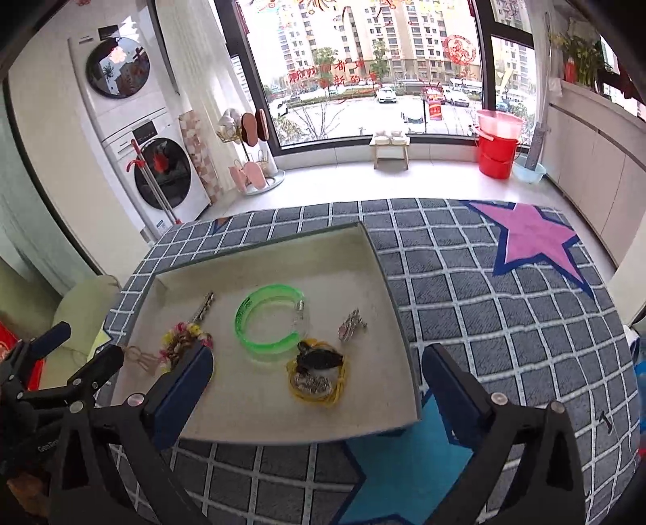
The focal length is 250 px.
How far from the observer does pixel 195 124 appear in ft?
4.491

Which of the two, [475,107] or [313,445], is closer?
[313,445]

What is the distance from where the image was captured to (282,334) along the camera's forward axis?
0.227 m

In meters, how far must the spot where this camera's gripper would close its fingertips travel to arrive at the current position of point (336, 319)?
0.101

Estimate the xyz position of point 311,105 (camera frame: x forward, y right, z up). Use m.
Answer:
(1.572, -0.034, 1.301)

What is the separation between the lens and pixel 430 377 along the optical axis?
0.303ft

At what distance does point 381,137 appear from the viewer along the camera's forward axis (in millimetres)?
1486

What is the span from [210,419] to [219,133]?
6.080 feet

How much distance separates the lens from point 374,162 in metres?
1.636

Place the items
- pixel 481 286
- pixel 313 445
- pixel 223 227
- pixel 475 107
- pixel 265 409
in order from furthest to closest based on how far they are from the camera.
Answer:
pixel 475 107 > pixel 223 227 > pixel 481 286 > pixel 265 409 > pixel 313 445

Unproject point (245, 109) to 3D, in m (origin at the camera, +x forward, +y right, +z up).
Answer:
(1.503, -0.530, 1.244)

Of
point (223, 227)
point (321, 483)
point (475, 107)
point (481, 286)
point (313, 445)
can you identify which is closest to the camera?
point (321, 483)

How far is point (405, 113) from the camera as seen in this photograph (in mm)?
1471

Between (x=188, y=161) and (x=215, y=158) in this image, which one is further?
(x=215, y=158)

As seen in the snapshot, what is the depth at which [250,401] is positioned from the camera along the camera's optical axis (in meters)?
0.186

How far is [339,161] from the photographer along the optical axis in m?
1.814

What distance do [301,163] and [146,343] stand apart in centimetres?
192.0

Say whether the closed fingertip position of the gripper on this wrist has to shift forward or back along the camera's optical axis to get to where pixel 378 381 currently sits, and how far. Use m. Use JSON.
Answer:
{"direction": "forward", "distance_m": 0.049}

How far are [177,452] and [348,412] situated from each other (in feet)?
0.538

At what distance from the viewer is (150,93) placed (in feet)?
3.268

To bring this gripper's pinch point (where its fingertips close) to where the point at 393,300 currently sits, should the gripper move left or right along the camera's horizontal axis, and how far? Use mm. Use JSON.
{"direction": "right", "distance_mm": 61}

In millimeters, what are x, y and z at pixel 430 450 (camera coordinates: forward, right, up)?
(132, 82, -126)

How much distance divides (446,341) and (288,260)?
0.187 meters

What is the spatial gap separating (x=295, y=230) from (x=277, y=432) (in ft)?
0.839

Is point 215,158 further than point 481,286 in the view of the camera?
Yes

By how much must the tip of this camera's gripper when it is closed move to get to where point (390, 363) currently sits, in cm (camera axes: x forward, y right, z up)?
(5.8, 5.9, -3.4)

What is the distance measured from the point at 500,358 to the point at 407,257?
0.483ft
